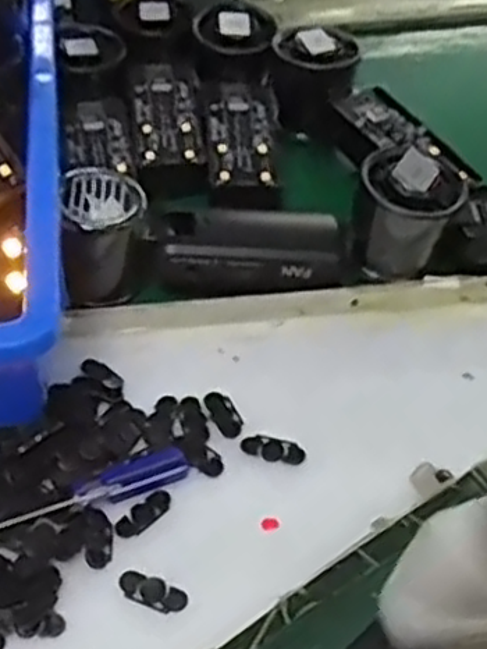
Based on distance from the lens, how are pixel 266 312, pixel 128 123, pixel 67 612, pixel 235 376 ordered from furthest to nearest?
pixel 128 123 → pixel 266 312 → pixel 235 376 → pixel 67 612

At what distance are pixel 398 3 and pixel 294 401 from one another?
0.468m

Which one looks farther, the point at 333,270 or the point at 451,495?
the point at 333,270

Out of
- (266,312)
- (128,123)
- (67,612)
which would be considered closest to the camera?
(67,612)

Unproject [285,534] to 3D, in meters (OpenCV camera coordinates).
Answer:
(0.019, 0.091, 0.371)

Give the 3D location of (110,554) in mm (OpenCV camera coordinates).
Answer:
(-56, 98, 360)

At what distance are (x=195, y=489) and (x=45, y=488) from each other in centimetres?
6.8

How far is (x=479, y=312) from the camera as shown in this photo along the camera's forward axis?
18.52 inches

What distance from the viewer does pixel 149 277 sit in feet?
1.657

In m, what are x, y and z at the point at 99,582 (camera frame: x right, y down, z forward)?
(-0.060, 0.107, 0.350)

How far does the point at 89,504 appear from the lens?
37.4 cm

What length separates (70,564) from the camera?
35.4 centimetres

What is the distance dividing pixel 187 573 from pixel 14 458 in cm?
10.0

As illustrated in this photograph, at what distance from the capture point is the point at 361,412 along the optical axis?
0.422 meters

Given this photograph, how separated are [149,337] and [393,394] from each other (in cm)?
13.0

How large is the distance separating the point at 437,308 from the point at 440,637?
0.259 metres

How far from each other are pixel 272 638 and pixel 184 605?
0.047m

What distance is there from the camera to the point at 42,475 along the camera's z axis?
0.388 m

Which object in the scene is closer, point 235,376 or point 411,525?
point 411,525

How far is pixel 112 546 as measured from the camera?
0.363 meters

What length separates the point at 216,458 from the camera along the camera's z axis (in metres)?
0.400

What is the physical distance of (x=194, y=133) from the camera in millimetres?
578

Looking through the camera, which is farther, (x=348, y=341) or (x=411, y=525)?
(x=348, y=341)
